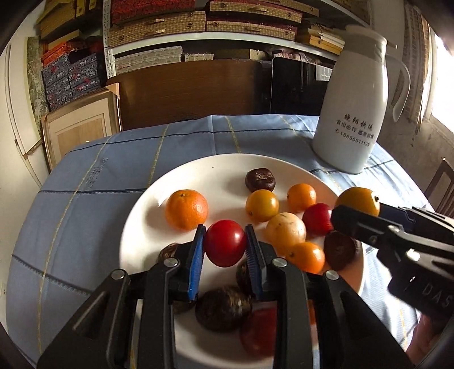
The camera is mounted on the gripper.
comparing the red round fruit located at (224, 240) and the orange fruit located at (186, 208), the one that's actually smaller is the red round fruit.
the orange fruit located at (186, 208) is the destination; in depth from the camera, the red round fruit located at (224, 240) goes farther
